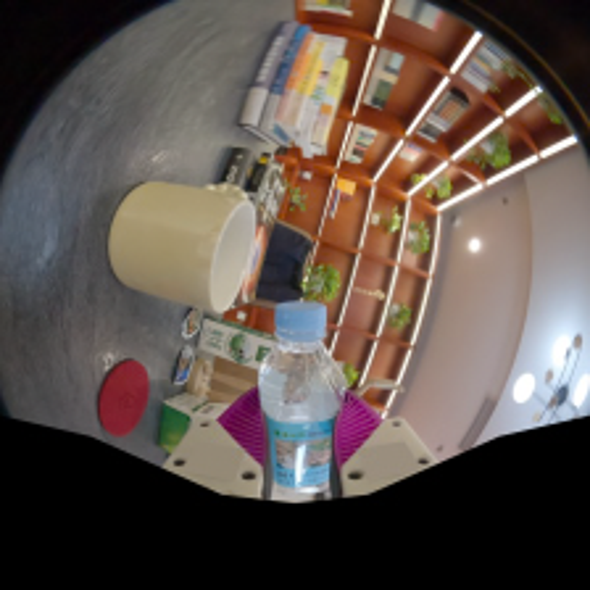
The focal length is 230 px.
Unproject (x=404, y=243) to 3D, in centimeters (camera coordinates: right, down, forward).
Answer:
(112.6, -52.3, 218.2)

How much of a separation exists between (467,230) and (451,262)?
404mm

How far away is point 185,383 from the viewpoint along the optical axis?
12.87 inches

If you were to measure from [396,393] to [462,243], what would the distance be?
1.782m

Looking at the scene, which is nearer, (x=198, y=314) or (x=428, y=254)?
(x=198, y=314)

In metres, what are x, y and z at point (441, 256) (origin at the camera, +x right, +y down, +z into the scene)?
(1.584, -0.404, 2.136)

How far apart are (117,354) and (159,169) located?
6.18 inches

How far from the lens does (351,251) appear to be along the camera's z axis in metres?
2.250

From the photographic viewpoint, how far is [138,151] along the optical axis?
105mm

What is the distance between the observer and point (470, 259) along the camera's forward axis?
1.748 metres

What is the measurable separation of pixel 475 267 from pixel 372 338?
1.314m

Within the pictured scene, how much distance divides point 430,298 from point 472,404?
1.240m

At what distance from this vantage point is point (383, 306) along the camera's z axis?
88.62 inches

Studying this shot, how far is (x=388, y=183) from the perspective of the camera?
223.5 centimetres

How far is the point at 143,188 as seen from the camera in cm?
12.1

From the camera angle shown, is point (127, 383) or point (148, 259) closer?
point (148, 259)

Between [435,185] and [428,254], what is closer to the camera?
[435,185]

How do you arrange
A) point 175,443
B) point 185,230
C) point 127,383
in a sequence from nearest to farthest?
point 185,230 < point 127,383 < point 175,443

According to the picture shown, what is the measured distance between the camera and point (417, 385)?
2.086 metres

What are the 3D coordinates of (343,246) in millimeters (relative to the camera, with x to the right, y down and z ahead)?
(473, -476, 2244)

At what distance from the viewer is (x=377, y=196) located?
2318 mm

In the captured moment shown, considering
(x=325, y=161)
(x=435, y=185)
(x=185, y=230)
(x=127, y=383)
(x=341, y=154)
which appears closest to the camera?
(x=185, y=230)

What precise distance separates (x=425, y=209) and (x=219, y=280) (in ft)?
8.849
